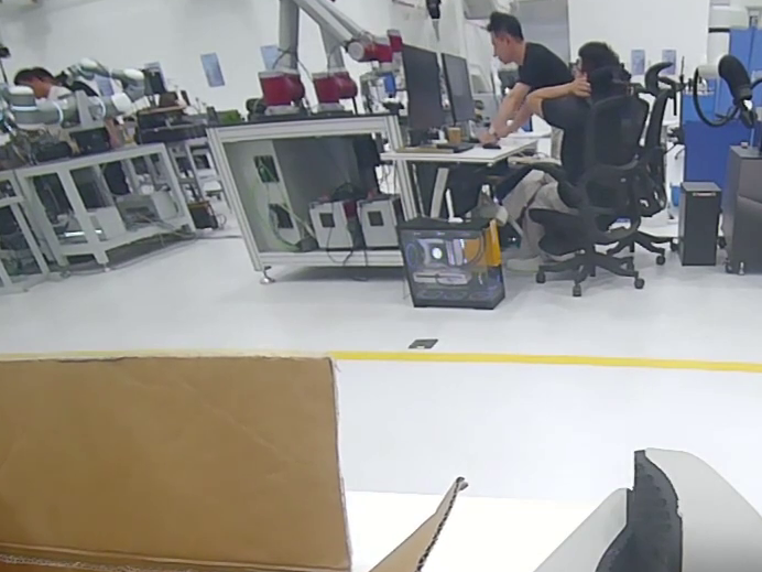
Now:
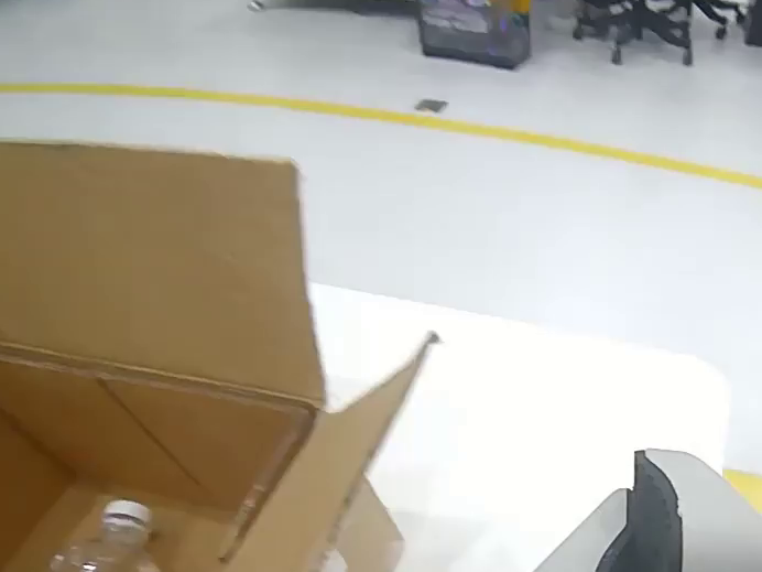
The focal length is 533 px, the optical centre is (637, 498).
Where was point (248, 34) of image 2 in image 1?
[261, 303]
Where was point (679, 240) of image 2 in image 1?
[656, 421]
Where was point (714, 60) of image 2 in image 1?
[658, 280]
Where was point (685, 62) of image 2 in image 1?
[635, 286]
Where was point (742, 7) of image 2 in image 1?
[675, 238]
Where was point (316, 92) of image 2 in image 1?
[322, 342]
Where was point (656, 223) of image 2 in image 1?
[632, 410]
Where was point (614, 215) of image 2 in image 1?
[594, 409]
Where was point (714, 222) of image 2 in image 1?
[683, 402]
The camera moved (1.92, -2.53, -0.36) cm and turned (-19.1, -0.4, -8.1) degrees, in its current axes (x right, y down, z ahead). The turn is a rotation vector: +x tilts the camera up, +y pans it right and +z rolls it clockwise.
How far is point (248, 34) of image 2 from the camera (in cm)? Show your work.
In image 1: (261, 303)
Lens distortion: too large to triangulate
Estimated depth ≈ 237.0 cm
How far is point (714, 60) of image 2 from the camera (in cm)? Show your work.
In image 1: (658, 280)
Lens distortion: too large to triangulate
Estimated depth ≈ 264.3 cm
